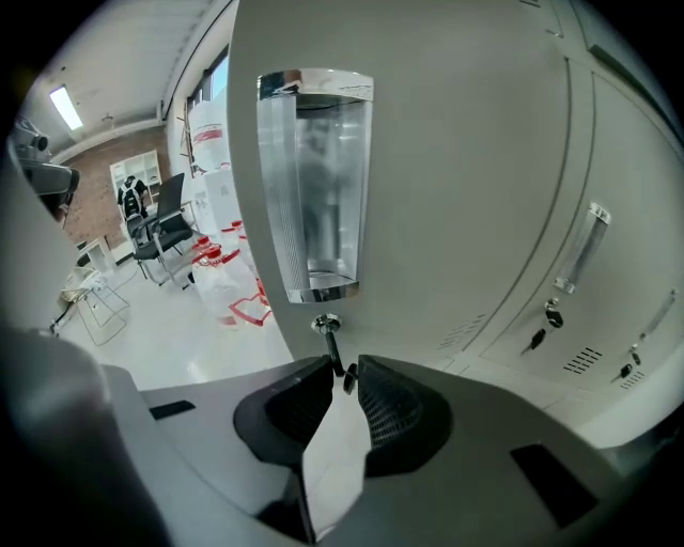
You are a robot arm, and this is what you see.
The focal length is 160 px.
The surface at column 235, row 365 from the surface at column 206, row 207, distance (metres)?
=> around 1.031 metres
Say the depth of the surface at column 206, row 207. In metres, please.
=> around 0.859 metres
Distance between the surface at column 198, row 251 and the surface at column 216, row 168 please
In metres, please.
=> around 0.633 metres
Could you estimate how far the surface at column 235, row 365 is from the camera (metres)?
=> around 0.520 metres
